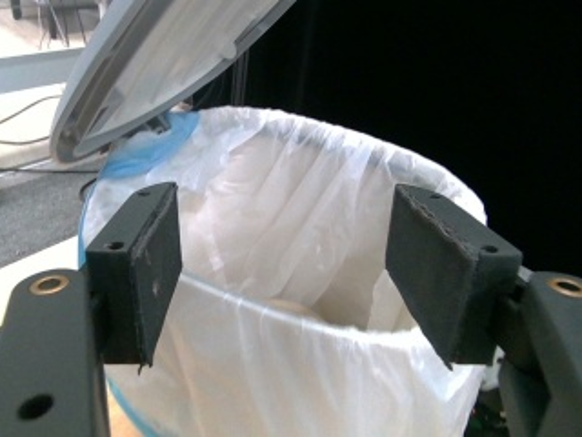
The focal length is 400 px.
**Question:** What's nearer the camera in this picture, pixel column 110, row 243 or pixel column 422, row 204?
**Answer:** pixel column 110, row 243

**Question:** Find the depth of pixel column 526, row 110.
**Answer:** 773 millimetres

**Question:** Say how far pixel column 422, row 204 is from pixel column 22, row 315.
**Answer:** 87 millimetres

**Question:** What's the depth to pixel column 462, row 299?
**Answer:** 81 millimetres

